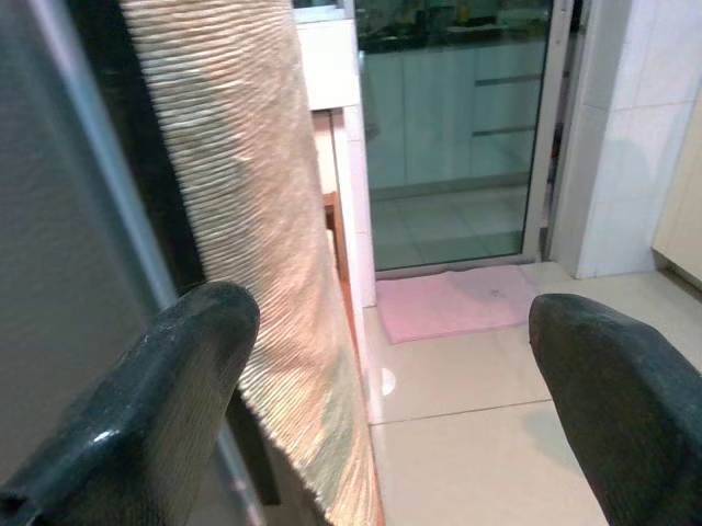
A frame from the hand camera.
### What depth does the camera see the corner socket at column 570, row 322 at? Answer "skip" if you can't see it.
skip

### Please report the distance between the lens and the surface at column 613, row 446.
around 7.1 cm

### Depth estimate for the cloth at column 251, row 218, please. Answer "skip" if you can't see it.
around 12.4 cm

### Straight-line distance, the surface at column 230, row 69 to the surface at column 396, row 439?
around 96.7 cm

